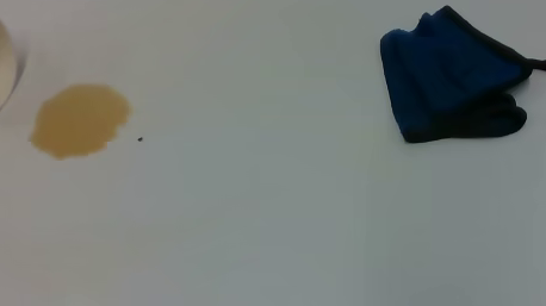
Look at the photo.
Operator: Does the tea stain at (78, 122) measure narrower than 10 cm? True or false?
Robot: true
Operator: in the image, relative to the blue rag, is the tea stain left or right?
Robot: left
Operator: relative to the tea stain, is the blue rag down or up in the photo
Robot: up
